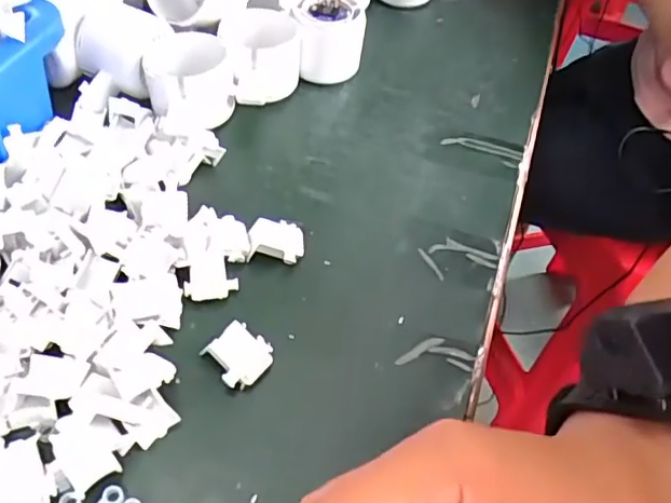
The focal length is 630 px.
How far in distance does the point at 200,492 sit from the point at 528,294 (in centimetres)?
128.7

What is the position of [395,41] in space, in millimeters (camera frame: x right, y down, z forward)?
(52, -182, 542)

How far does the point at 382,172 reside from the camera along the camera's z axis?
0.433 meters

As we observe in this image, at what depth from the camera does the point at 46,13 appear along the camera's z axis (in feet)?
1.217

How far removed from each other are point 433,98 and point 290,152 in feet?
0.428

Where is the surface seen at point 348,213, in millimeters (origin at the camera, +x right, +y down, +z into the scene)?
(9, -25, 407)

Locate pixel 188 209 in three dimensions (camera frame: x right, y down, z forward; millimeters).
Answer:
(-89, -25, 379)

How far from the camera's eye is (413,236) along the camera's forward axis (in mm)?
394

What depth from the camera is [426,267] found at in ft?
1.246

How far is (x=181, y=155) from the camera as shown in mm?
405

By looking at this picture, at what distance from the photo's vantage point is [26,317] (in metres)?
0.307

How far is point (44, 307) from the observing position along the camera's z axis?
0.309 meters

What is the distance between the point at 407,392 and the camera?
0.323m

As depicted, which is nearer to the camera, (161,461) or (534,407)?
(161,461)

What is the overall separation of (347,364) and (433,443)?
12.8 cm

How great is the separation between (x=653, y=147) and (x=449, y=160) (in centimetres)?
39.0

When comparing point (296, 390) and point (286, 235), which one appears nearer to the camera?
point (296, 390)

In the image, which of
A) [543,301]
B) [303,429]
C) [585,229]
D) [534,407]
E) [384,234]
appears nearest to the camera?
[303,429]

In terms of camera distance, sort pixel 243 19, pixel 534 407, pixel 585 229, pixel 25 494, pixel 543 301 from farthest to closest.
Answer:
1. pixel 543 301
2. pixel 534 407
3. pixel 585 229
4. pixel 243 19
5. pixel 25 494

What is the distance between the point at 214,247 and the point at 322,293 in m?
0.067

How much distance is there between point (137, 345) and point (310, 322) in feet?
0.301

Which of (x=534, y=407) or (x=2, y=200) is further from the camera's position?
(x=534, y=407)

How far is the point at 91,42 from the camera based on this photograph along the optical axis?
42.6cm
